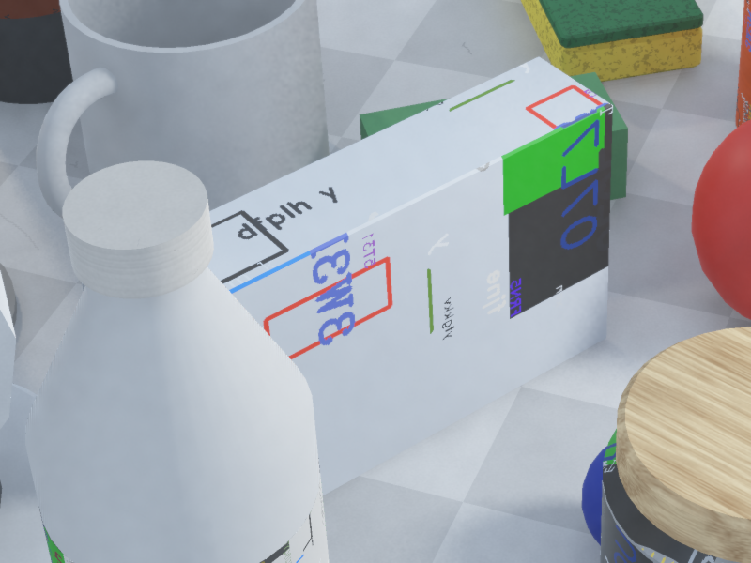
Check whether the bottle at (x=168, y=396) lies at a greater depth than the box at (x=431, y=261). No
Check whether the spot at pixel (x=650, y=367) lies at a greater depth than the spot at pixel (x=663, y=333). No
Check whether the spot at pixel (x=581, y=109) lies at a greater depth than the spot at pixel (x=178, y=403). Yes
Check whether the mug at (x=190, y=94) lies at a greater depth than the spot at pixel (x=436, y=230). Yes
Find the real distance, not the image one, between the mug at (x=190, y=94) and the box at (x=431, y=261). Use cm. 13.0 cm
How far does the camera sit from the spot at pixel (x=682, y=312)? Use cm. 69.2 cm
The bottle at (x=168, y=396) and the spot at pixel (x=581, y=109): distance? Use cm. 23.3 cm
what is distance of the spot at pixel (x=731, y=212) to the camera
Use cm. 64.6 cm
